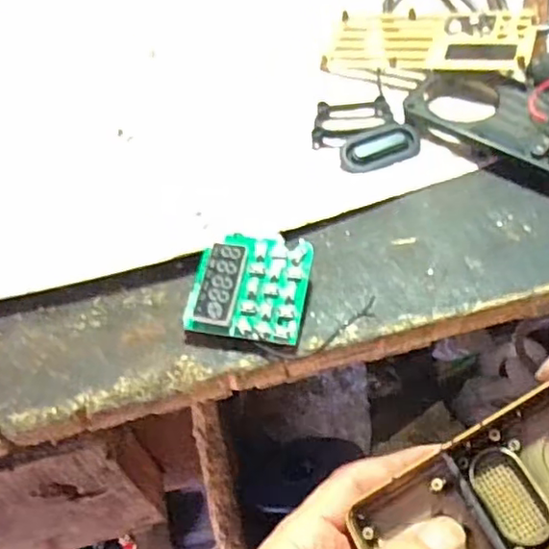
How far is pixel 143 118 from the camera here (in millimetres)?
333

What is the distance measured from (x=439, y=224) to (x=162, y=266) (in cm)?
12.0

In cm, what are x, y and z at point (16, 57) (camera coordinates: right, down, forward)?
(-15.2, -12.8, 37.6)

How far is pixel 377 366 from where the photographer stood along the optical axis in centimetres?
37.0

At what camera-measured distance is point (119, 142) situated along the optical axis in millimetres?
324

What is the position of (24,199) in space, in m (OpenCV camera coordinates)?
(-0.121, -0.036, 0.307)

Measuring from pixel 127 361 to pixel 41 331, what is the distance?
0.132ft

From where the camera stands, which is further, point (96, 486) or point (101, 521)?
point (101, 521)

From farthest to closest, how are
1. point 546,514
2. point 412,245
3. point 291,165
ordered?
point 291,165, point 412,245, point 546,514

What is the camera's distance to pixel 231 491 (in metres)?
0.302

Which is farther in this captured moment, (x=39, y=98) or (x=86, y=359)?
(x=39, y=98)

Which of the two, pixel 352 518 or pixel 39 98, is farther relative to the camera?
pixel 39 98

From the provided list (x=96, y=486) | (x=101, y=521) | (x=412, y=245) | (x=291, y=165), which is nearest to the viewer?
(x=412, y=245)

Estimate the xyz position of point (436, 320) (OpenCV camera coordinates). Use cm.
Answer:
(6.3, 1.8, 24.4)

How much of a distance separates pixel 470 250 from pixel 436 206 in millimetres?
27

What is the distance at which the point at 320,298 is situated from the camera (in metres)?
0.256

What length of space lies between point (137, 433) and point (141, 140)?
17.4 cm

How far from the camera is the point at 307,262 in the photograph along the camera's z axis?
24.9 centimetres

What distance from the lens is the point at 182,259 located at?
27.1 centimetres

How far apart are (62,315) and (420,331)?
0.477 feet

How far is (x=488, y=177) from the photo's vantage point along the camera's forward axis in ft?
0.925

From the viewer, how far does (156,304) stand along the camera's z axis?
26.0 centimetres

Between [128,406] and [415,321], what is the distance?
0.375ft
